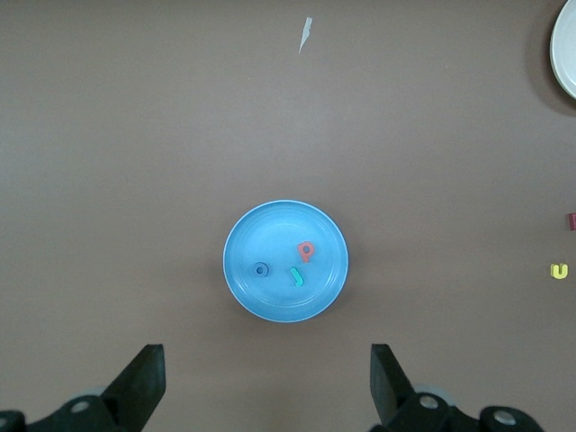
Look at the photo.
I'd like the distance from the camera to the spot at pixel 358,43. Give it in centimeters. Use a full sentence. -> Looking through the camera, the spot at pixel 358,43 is about 53.8 cm away.
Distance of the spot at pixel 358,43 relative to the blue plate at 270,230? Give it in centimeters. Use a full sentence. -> The 3D distance between the blue plate at 270,230 and the spot at pixel 358,43 comes to 32.3 cm.
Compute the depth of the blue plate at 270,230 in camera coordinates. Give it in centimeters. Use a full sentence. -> The scene depth at the blue plate at 270,230 is 56.4 cm.
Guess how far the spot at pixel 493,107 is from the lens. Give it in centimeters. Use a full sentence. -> Measured from the camera, the spot at pixel 493,107 is 54.8 cm away.
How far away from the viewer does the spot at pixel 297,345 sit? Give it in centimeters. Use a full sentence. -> The image puts the spot at pixel 297,345 at a depth of 58.8 cm.
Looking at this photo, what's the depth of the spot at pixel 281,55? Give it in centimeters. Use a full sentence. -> In camera coordinates, the spot at pixel 281,55 has a depth of 54.0 cm.
